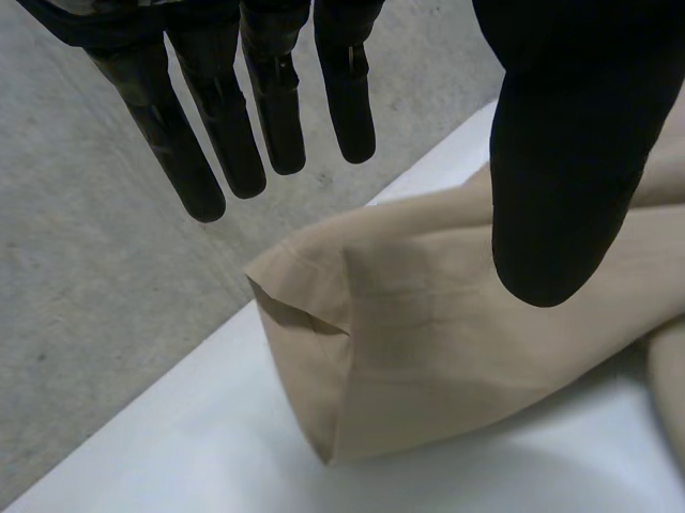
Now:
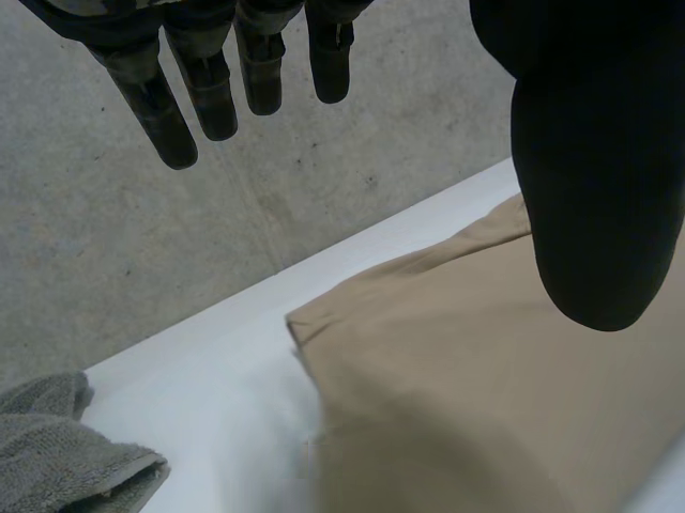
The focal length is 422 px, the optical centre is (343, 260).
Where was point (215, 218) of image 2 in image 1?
[148, 258]
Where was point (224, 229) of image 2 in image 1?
[163, 269]
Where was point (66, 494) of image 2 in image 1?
out of view
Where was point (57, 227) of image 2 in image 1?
out of view
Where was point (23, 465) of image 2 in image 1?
out of view
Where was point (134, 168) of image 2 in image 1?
[20, 215]
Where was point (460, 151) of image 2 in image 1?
[409, 130]
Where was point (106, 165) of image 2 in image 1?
out of view
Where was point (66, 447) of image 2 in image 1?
out of view
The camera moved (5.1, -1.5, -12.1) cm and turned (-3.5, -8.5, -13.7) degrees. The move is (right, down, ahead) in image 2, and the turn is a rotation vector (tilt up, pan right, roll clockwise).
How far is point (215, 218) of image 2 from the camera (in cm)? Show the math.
Same point in image 1: (148, 258)
Lens distortion: small
Corrected for the turn = (148, 258) rotated by (3.5, 8.5, 13.7) degrees = (227, 196)
Parallax in y = 196 - 218 = -22 px
Pixels from centre = 196 - 260 = -64 px
Depth = (focal length · move down - pixels from centre · move ahead) / parallax = (422 · (-1.5) - (-64) · (-12.1)) / (-22) = (-633 - 774.4) / (-22) = -1407.4 / (-22) = 64.0 cm
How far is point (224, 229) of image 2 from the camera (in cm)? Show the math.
Same point in image 1: (163, 269)
Lens distortion: small
Corrected for the turn = (163, 269) rotated by (3.5, 8.5, 13.7) degrees = (238, 210)
Parallax in y = 210 - 229 = -19 px
Pixels from centre = 210 - 260 = -50 px
Depth = (focal length · move down - pixels from centre · move ahead) / parallax = (422 · (-1.5) - (-50) · (-12.1)) / (-19) = (-633 - 605) / (-19) = -1238 / (-19) = 65.2 cm
